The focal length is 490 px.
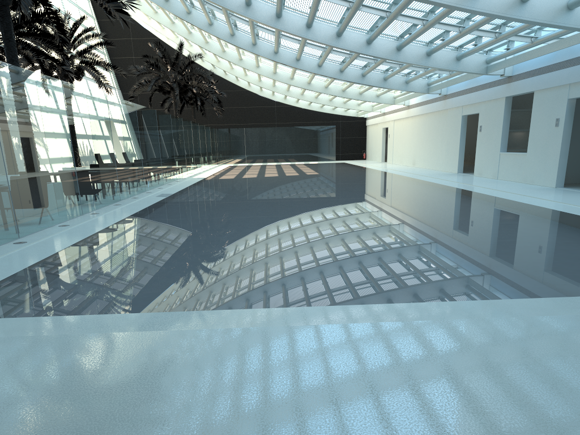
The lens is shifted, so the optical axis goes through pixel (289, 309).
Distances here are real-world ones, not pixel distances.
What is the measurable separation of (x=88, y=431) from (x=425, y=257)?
15.4 feet

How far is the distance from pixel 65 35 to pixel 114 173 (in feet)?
10.8

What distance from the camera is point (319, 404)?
2.62 m

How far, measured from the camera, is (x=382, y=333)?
3.56m

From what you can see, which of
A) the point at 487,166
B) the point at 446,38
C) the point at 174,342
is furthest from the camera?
the point at 487,166

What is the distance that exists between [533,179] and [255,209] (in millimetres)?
8889

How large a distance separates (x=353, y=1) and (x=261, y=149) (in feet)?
88.3

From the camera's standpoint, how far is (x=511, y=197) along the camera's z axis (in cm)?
1196

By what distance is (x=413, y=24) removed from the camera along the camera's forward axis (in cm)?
1378

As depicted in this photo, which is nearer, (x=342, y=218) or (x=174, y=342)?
(x=174, y=342)

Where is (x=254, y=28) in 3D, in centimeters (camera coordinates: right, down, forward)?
(-128, -1014, 1783)

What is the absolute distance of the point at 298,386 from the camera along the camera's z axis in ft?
9.25

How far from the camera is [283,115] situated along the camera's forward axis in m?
39.0

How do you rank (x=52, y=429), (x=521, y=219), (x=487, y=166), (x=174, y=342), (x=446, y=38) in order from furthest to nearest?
(x=487, y=166) → (x=446, y=38) → (x=521, y=219) → (x=174, y=342) → (x=52, y=429)

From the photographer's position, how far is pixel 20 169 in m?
8.02

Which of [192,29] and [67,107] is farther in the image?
[192,29]

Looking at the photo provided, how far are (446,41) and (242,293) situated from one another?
12429 mm

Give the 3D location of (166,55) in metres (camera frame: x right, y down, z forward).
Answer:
(-6.64, -13.69, 26.60)

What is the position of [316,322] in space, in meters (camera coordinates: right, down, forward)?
(0.21, 0.10, 3.89)

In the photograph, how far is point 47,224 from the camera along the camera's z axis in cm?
892

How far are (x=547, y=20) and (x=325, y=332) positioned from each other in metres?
9.79

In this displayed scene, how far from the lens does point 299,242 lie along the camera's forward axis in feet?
23.6
